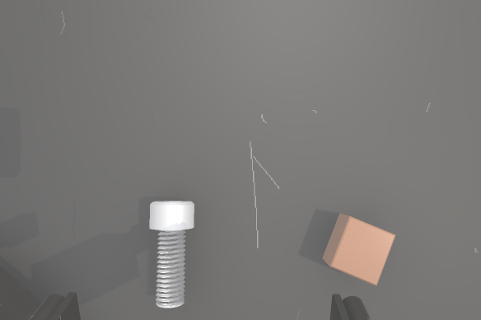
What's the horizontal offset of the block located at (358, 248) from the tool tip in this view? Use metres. right by 0.071
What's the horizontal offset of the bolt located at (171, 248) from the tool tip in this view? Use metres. left by 0.030
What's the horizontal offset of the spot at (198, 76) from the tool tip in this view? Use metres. left by 0.019
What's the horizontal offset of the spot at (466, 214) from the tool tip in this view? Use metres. right by 0.143
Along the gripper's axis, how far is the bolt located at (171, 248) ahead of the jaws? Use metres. 0.091
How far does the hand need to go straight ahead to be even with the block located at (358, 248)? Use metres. 0.084
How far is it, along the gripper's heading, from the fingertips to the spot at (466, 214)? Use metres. 0.110
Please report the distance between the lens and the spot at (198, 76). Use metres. 0.219
